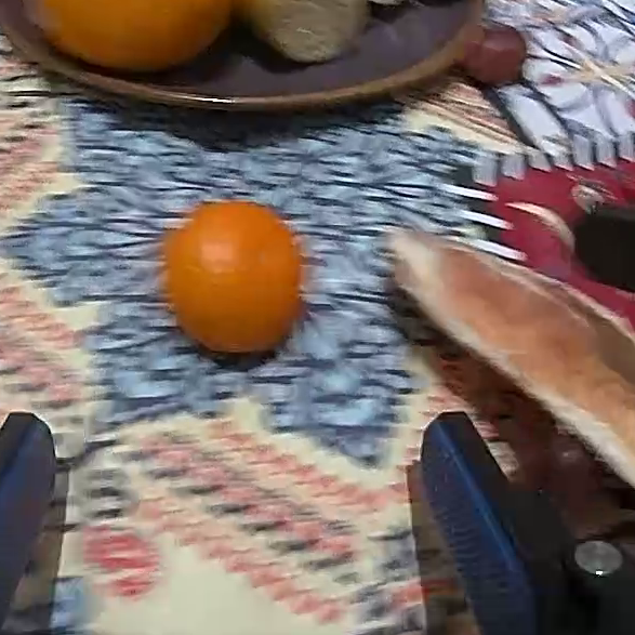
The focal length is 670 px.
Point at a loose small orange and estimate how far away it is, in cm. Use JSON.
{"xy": [235, 277], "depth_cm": 13.9}
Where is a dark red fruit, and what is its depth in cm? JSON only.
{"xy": [494, 52], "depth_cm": 20.9}
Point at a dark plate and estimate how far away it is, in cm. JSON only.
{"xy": [392, 50], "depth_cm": 21.4}
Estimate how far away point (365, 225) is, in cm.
17.3
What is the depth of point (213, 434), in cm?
13.6
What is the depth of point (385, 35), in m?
0.223
